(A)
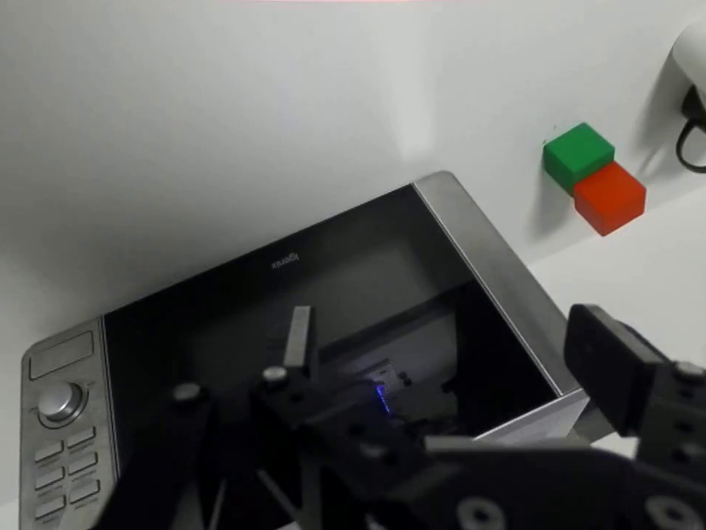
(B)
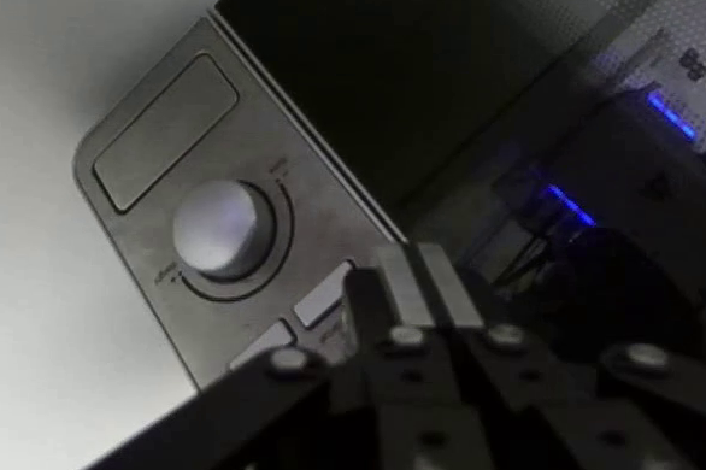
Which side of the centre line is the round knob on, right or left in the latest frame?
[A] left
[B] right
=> A
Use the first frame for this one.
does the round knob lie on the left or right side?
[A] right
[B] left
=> B
